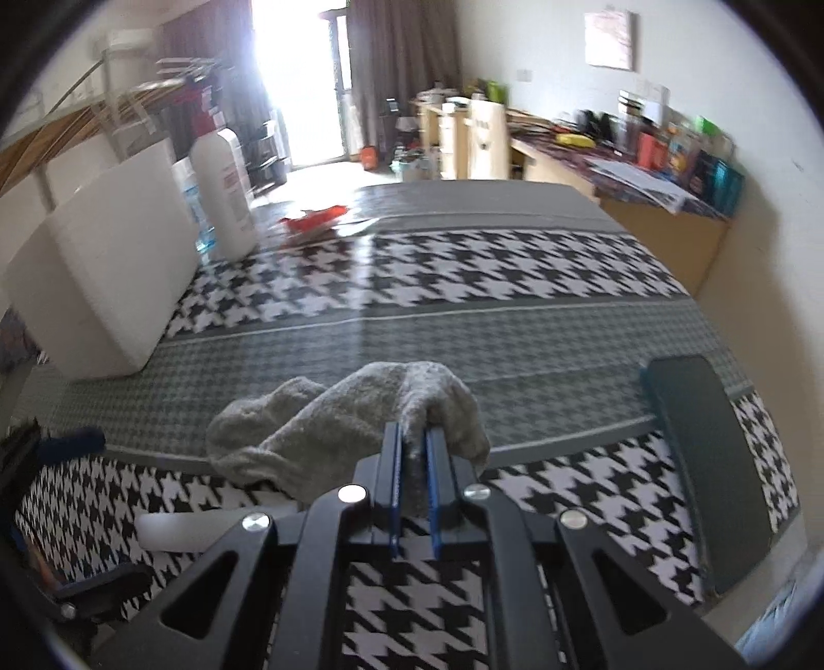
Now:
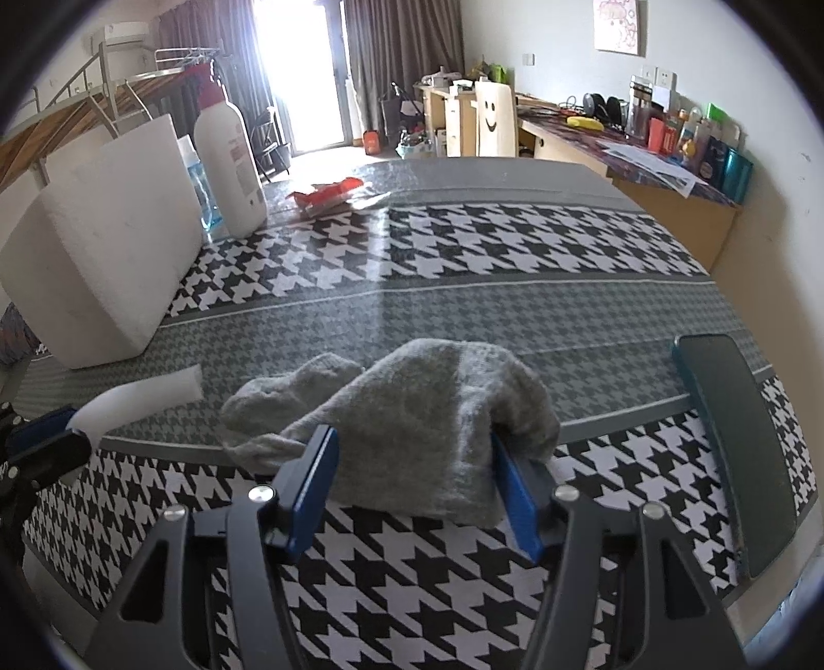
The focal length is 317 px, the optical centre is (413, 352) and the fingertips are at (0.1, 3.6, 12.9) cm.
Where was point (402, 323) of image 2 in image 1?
[377, 351]
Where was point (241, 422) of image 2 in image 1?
[224, 439]
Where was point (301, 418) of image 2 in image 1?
[274, 432]
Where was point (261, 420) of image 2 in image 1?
[241, 437]
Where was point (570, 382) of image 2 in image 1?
[531, 406]
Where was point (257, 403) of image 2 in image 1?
[237, 423]
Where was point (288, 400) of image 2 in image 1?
[264, 420]
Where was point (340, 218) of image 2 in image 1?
[327, 245]
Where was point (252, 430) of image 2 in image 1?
[232, 445]
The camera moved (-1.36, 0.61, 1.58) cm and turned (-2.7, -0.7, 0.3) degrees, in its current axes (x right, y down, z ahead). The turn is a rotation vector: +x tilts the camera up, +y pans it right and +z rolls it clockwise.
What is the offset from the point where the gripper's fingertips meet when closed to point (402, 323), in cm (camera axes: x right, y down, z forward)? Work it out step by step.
Same point in image 1: (377, 351)
Lens distortion: small
With the camera's turn undone = (377, 351) rotated by (2.7, 0.7, -0.3) degrees = (381, 336)
Parallax in x = 381 - 402 = -21 px
Pixels from centre = 381 - 413 = -32 px
Depth = (focal length * move right - pixels from centre * move ahead) / parallax = (317 * (-1.36) - (-32) * 1.58) / (-21) = (-431.12 - (-50.56)) / (-21) = -380.56 / (-21) = 18.1 cm
Right of the camera = (x - centre x) * depth / focal length = (402 - 413) * 18.1 / 317 = -0.6 cm
Down from the camera = (y - centre y) * depth / focal length = (323 - 352) * 18.1 / 317 = -1.7 cm
From the fingertips = (right, down, depth) - fingertips = (-0.6, -1.7, 18.1) - (0.1, 3.6, 12.9) = (-0.7, -5.3, 5.2) cm
Between the fingers? no
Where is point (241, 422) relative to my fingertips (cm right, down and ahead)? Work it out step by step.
Same point in image 1: (224, 439)
Lens distortion: too large to triangulate
Estimated depth ≈ 13.5 cm
Right of the camera ≈ -8.3 cm
Down from the camera ≈ 3.4 cm
From the fingertips = (right, down, depth) - fingertips = (-8.3, 3.4, 13.5) - (0.1, 3.6, 12.9) = (-8.4, -0.2, 0.6) cm
Between the fingers? no
